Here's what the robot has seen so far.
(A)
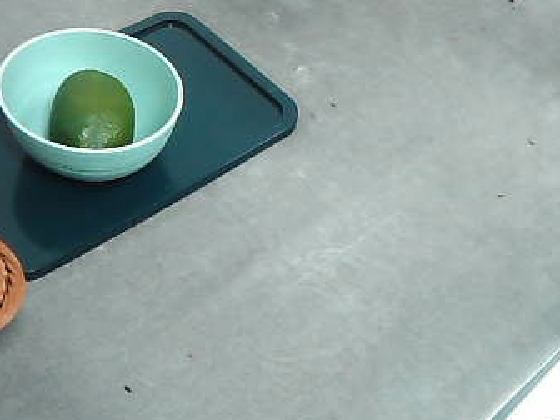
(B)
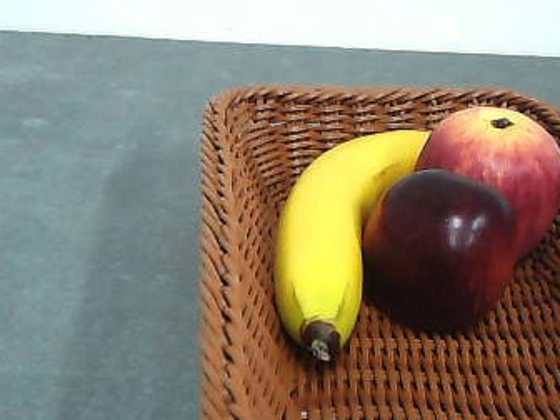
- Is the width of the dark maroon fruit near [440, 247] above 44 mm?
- yes
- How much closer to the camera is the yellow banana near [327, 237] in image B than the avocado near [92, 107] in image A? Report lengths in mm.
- 197 mm
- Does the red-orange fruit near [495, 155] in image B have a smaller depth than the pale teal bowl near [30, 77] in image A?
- yes
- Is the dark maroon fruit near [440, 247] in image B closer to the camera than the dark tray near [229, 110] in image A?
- yes
